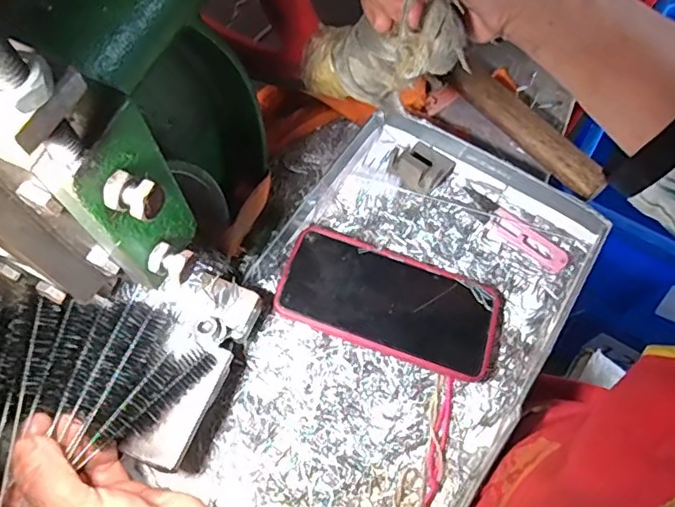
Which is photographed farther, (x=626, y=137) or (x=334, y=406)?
(x=334, y=406)

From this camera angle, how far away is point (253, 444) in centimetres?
38.9

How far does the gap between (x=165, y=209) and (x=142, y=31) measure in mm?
77

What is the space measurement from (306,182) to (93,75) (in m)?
0.270

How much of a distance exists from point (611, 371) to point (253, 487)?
0.426 m

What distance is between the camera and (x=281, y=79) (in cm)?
39.7

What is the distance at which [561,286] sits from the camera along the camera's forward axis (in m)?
0.444

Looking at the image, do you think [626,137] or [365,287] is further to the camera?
[365,287]

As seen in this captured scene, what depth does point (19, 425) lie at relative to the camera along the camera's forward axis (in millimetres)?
294

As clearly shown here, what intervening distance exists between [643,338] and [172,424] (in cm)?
83.5

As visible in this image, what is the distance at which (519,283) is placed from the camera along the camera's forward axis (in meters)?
0.446

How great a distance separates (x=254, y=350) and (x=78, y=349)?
121mm

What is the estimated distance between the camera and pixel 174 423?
0.335 metres

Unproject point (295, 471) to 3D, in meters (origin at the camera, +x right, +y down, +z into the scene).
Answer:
(-0.028, 0.149, 0.382)

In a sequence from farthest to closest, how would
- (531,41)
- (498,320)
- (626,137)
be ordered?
(498,320) → (626,137) → (531,41)

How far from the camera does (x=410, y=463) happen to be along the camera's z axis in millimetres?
387

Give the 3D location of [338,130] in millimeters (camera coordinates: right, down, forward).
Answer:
(1, -112, 509)

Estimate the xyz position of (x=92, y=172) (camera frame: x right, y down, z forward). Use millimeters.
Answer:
(-82, -27, 186)

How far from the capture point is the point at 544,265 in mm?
450

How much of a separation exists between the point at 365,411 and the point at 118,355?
0.175m

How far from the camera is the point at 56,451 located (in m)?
0.285

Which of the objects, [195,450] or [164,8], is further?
[195,450]

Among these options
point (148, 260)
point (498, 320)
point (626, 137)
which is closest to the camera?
point (148, 260)
